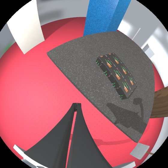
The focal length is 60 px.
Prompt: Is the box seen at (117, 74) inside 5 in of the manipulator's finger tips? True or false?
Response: false

